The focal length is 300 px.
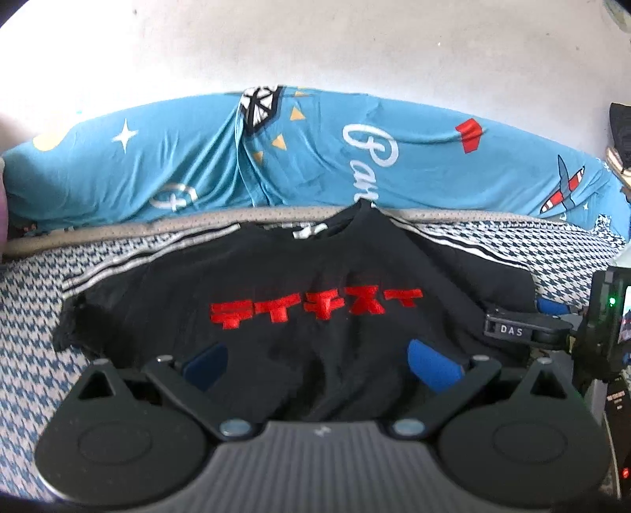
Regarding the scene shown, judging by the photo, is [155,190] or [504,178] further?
[504,178]

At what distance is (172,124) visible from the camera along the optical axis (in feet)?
1.10

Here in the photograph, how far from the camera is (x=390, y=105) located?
0.38m

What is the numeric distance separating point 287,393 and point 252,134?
319 mm

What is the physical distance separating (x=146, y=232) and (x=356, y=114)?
34.1 cm

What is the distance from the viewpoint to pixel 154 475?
4.0cm

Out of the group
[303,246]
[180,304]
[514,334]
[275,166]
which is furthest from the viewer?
[275,166]

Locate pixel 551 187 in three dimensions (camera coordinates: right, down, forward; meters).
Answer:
(0.487, -0.181, 0.463)

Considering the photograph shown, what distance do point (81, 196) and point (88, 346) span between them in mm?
290

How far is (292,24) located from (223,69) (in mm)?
131

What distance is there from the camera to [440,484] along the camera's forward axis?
0.134 feet

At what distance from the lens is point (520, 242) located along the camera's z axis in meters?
0.41

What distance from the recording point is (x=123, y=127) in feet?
1.05

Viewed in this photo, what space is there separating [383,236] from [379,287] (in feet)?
0.26

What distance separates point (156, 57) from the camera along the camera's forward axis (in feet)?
1.06

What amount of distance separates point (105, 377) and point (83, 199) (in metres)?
0.44

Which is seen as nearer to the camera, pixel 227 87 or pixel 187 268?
pixel 187 268

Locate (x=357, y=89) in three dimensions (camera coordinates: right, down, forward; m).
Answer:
(0.059, -0.304, 0.420)

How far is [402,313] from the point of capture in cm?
28.5

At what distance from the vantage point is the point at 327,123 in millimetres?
369

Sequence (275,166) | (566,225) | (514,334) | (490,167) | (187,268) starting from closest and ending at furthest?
(514,334), (187,268), (275,166), (490,167), (566,225)

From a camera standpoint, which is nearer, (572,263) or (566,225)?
(572,263)

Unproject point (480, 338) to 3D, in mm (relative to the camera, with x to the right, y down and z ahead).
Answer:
(162, 67, 263)
